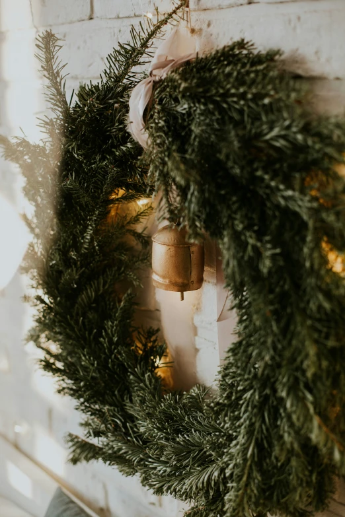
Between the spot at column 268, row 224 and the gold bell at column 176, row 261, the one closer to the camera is the spot at column 268, row 224.
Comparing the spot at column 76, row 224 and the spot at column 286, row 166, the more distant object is the spot at column 76, row 224.
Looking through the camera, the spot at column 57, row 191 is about 0.903 m away.
